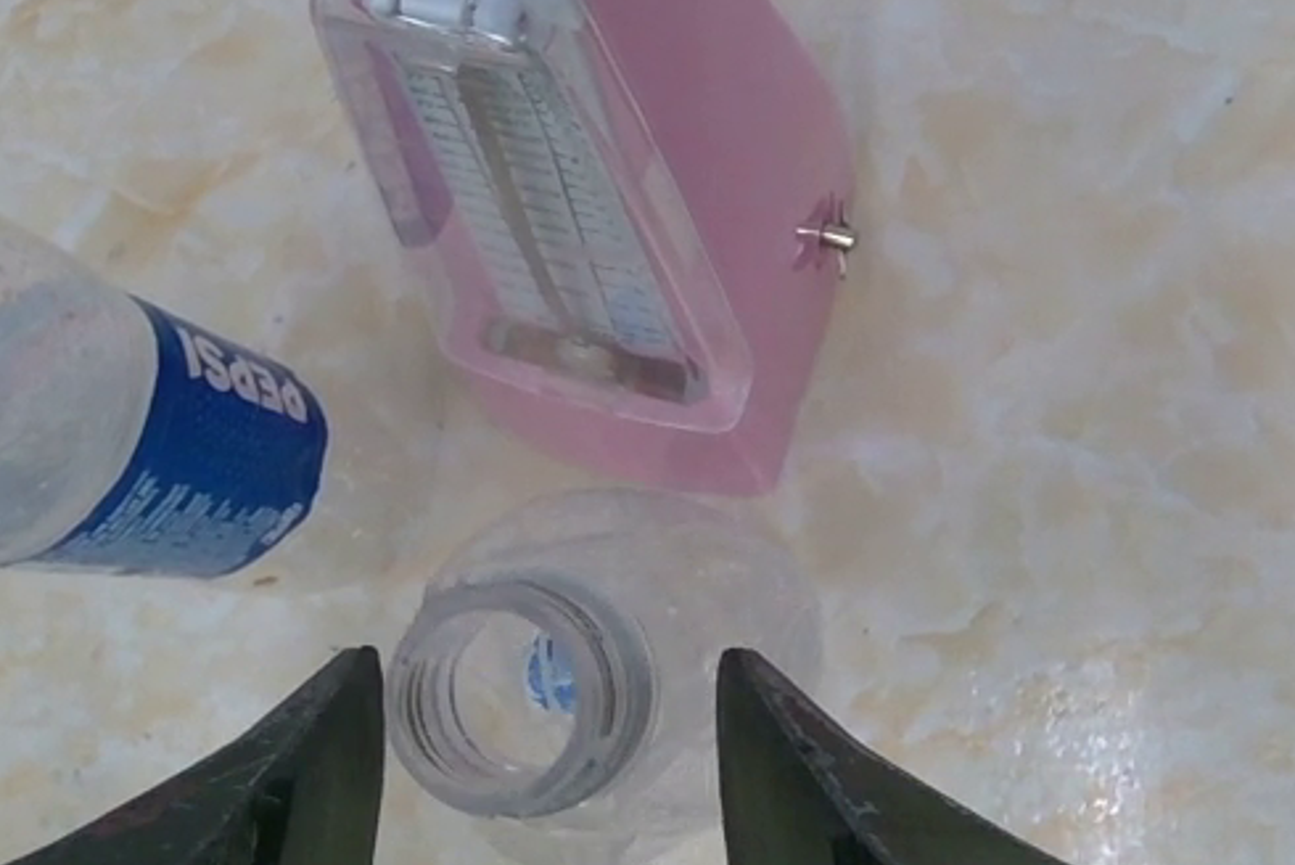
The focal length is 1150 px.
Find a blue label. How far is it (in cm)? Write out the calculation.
Pixel: (212, 495)
Edge pixels: (154, 572), (248, 353)
Size in the image = √((248 - 154)² + (572 - 353)²) = 238 px
Physical size ≈ 5.3 cm
Distance from the camera = focal length × physical size / size in the image = 1150 × 5.3 / 238 = 25.6 cm
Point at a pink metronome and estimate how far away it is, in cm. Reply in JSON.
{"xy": [585, 93], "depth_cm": 16.6}
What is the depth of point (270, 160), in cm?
37.5
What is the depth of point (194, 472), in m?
0.238
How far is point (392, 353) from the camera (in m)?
0.360
